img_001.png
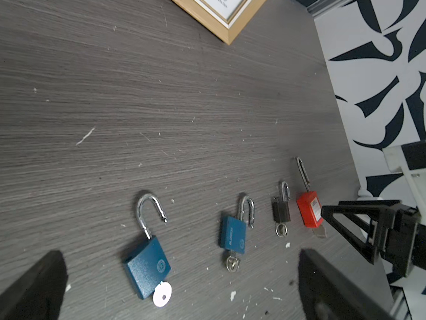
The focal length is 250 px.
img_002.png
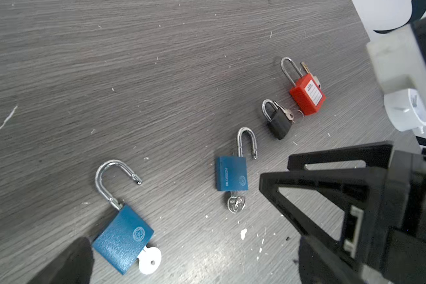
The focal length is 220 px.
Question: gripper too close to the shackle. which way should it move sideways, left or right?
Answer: right

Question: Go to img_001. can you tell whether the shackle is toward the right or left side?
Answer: left

